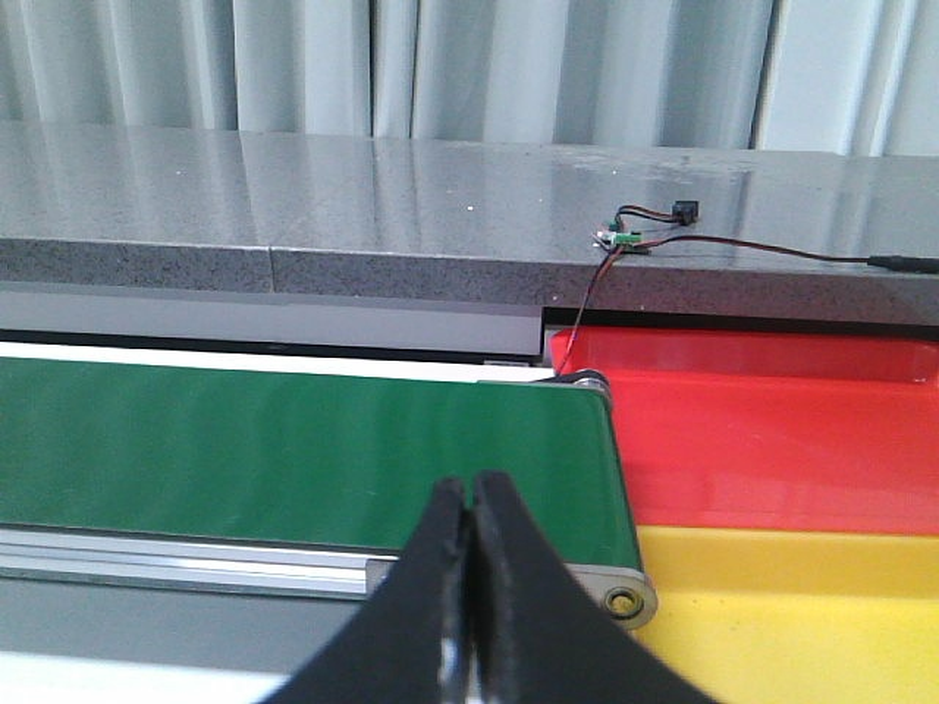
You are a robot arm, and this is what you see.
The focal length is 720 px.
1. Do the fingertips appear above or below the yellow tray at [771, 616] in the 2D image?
Above
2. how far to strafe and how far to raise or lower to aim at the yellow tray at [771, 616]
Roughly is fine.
14cm right, 18cm down
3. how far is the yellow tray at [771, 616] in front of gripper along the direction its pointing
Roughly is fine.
19cm
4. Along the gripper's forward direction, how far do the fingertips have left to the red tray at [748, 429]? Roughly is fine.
36cm
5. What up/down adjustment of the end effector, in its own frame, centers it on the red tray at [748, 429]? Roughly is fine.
17cm down
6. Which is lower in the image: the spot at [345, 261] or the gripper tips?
The gripper tips
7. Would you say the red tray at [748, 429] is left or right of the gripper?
Right
